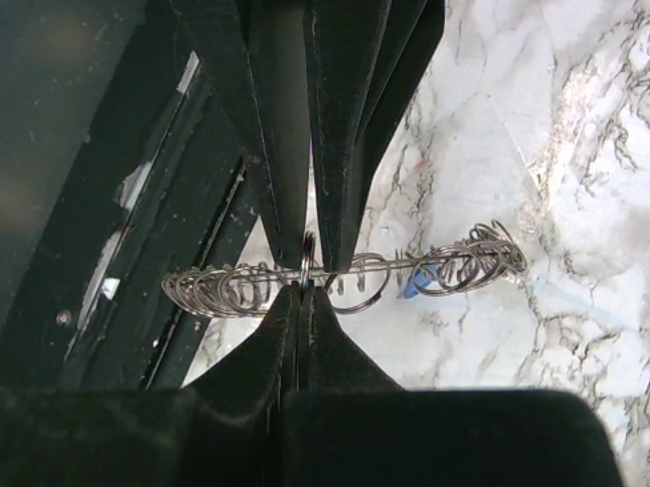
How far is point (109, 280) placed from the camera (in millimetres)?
392

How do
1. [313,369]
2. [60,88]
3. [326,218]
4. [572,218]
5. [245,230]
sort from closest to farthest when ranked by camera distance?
[313,369] < [326,218] < [572,218] < [245,230] < [60,88]

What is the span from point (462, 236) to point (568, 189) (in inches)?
2.91

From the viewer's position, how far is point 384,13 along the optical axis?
95 millimetres

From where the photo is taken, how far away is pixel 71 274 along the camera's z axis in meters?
0.40

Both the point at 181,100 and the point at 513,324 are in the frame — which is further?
the point at 181,100

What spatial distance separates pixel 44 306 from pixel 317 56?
373 millimetres

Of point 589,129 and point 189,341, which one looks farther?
point 189,341

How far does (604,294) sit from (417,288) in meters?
0.12

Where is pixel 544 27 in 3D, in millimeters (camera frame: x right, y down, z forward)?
(149, -147, 348)

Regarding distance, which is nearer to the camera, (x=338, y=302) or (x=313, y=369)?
(x=313, y=369)

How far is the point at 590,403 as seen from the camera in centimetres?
32.7

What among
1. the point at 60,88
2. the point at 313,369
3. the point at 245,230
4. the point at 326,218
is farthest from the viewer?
the point at 60,88

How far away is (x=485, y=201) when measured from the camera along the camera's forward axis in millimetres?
347

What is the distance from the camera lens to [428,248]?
352 millimetres

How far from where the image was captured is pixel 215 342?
0.37 meters

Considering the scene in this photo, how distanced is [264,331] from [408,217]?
0.846ft

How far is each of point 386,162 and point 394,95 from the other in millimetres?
218

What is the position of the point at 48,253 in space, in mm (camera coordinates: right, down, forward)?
(-212, 8, 400)

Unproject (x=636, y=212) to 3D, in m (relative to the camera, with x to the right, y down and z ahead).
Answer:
(0.199, -0.020, 0.330)

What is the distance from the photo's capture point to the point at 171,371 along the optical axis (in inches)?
15.00

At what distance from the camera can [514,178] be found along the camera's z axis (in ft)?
1.13

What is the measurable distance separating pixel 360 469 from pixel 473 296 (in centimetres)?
32.8
